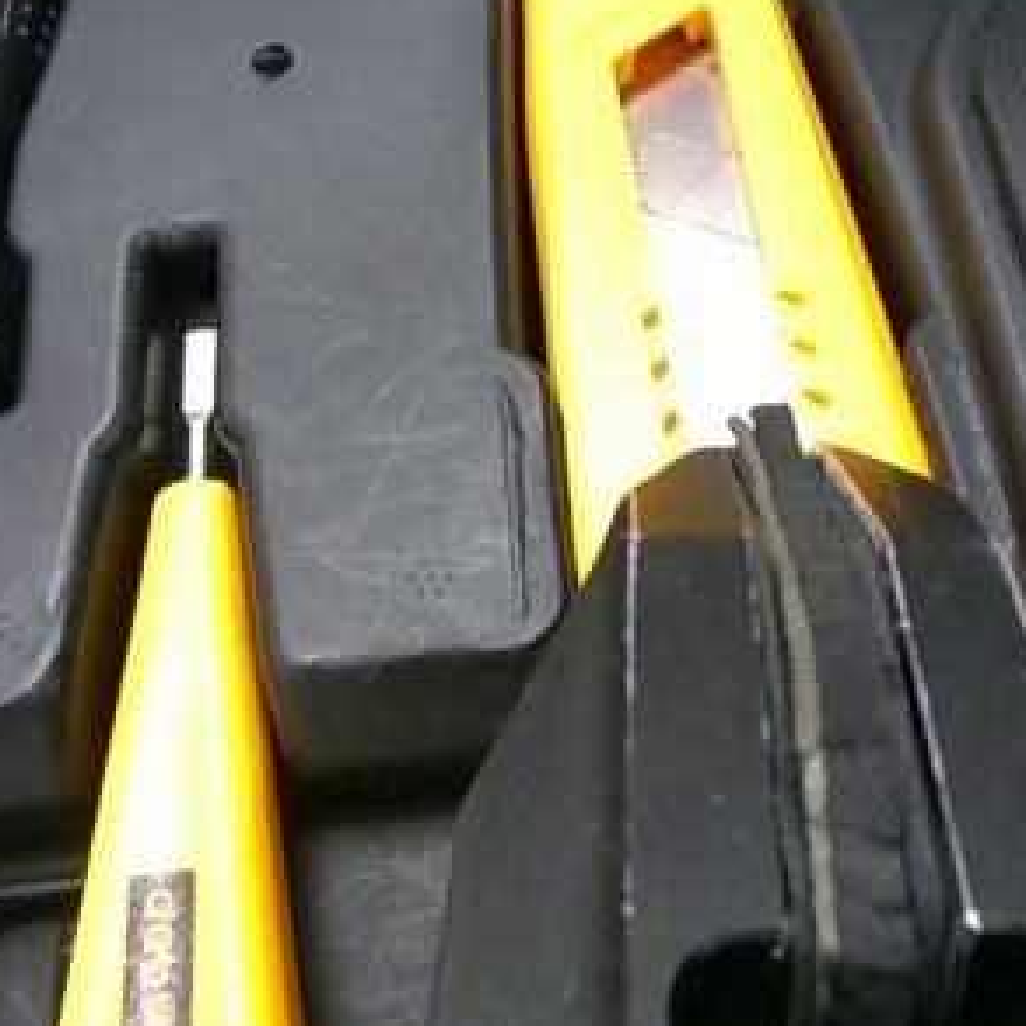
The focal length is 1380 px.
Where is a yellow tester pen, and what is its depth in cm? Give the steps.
Pixel: (709, 285)
Edges: (541, 256), (833, 169)
Size in the image = √((833 - 541)² + (256 - 169)²) = 305 px
True size ≈ 2.6 cm
Depth = focal length · true size / size in the image = 1380 · 2.6 / 305 = 11.8 cm
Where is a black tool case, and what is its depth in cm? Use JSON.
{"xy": [271, 15], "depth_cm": 12.6}
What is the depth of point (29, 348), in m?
0.107
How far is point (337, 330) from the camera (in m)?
0.107
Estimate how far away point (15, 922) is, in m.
0.098
